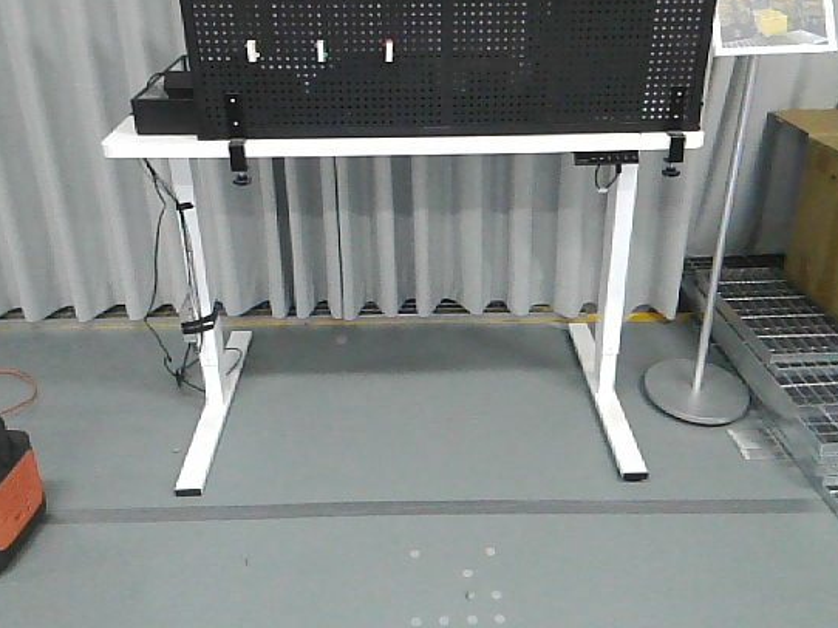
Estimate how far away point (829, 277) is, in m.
2.082
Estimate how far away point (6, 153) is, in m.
2.207
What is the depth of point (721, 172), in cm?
245.0
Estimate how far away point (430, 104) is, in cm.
148.9
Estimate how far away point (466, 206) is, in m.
2.308
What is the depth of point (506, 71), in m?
1.452
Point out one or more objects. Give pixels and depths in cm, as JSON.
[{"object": "metal sign stand", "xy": [763, 6], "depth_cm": 167.2}, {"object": "black perforated pegboard panel", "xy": [331, 10], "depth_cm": 138.2}, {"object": "orange black power station", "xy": [8, 497], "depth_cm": 155.6}]
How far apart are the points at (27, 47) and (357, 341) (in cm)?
125.5
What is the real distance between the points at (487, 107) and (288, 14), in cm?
41.0
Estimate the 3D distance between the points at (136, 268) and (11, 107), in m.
0.580
